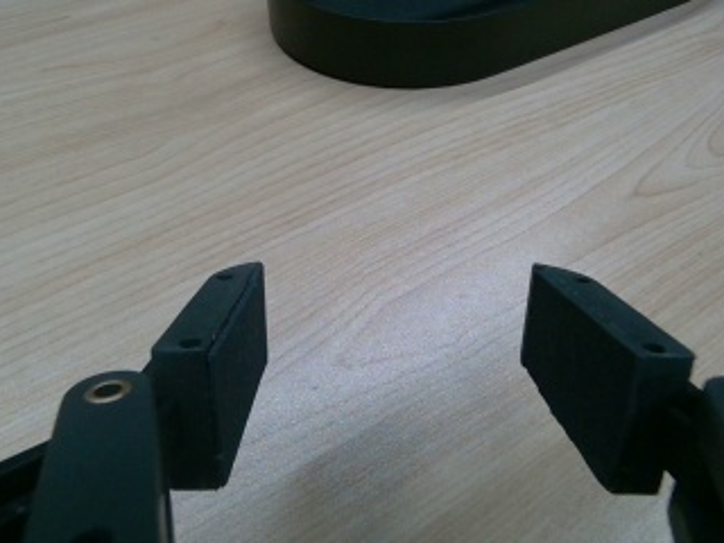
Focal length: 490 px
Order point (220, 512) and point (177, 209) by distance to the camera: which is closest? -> Point (220, 512).
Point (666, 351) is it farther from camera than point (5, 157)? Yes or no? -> No.
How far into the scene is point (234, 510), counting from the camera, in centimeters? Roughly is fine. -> Approximately 12 cm.
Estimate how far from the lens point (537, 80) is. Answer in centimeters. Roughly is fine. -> Approximately 23 cm.
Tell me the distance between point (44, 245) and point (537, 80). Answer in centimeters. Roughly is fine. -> Approximately 22 cm.
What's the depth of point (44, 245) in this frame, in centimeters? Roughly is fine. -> Approximately 17 cm.
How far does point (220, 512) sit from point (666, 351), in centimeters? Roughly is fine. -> Approximately 10 cm.
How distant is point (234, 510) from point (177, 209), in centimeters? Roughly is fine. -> Approximately 11 cm.
